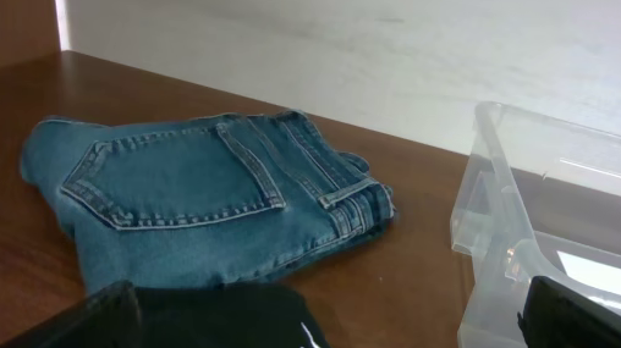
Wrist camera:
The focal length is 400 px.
- The gripper needs to line up with the jeans located at [208, 202]; what side-to-side move does that take (cm)? Answer in a sentence.
- Relative to the jaws, the side-to-side position of the jeans located at [208, 202] is 10.1 cm left.
- Would the jeans located at [208, 202] remain out ahead of the end effector after it moves 10 cm forward?
- Yep
